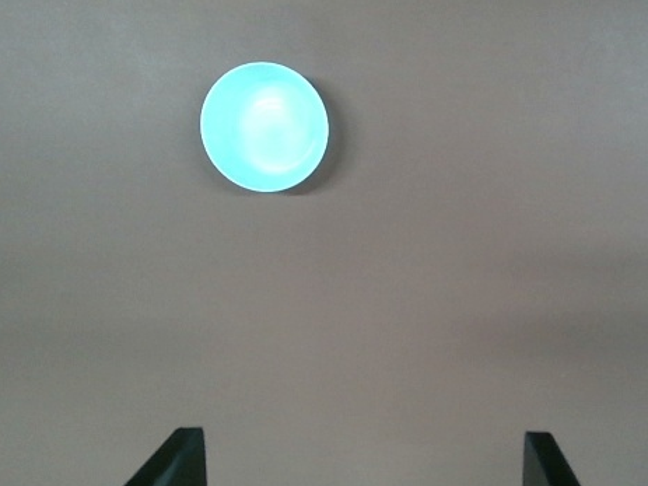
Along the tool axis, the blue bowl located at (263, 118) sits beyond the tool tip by 0.400 m.
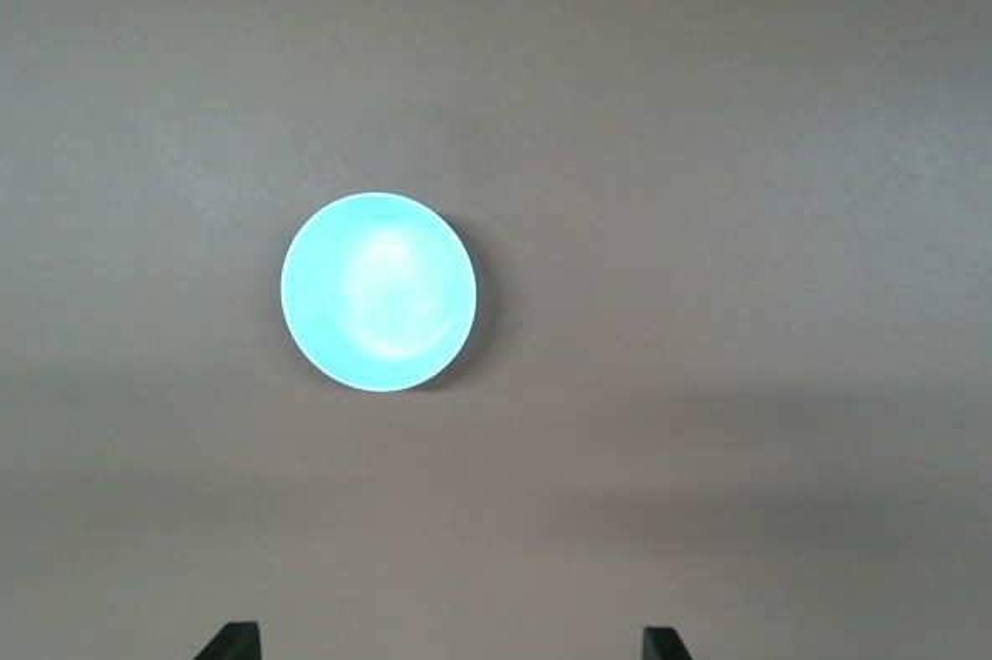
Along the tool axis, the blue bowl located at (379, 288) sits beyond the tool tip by 0.283 m.
